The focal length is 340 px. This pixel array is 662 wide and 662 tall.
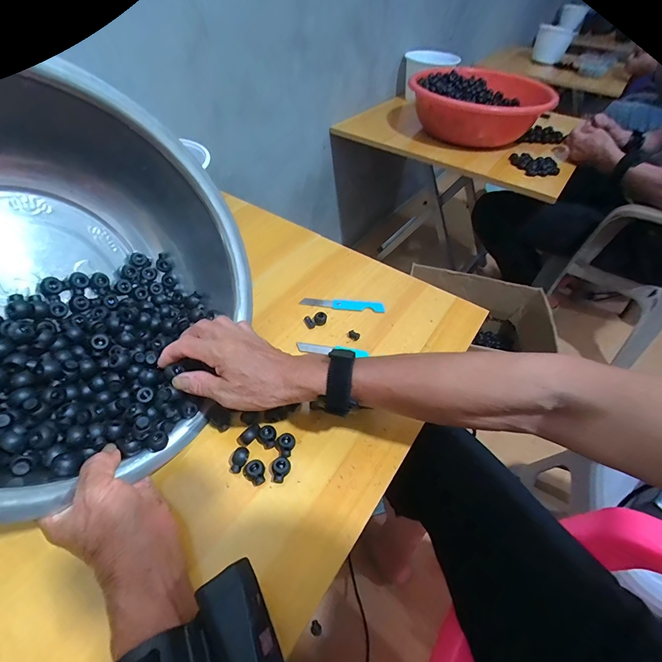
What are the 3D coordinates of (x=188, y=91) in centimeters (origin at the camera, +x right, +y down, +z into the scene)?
(-24.5, -41.1, 58.4)

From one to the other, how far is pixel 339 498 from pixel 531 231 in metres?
0.821

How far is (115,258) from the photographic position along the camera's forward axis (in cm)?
37.7

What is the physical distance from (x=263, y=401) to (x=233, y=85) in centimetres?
65.1

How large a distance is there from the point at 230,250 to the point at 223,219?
0.034 meters

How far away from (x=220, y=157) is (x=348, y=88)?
0.459 metres

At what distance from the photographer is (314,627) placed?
623mm

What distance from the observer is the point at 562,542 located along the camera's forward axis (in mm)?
356

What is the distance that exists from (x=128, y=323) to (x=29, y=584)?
224mm

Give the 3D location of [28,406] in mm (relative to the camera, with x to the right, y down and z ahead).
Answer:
(-245, 61, 275)

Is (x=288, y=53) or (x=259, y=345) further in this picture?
(x=288, y=53)

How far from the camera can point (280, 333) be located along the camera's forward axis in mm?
445

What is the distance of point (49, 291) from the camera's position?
1.059ft

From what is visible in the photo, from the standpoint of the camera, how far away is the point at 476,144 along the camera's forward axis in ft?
2.900

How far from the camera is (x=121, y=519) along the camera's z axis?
0.781ft

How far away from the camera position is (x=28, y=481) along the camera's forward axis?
25.6 cm

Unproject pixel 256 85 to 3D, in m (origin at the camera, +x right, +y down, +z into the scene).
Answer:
(-0.152, -0.499, 0.690)

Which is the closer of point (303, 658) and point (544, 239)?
point (303, 658)

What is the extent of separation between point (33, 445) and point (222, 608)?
194 mm

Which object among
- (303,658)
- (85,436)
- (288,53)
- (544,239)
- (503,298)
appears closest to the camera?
(85,436)

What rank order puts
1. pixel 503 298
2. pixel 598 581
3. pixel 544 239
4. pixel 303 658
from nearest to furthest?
pixel 598 581 → pixel 303 658 → pixel 544 239 → pixel 503 298

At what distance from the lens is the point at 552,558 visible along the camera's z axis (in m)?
0.347

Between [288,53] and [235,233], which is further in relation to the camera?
[288,53]
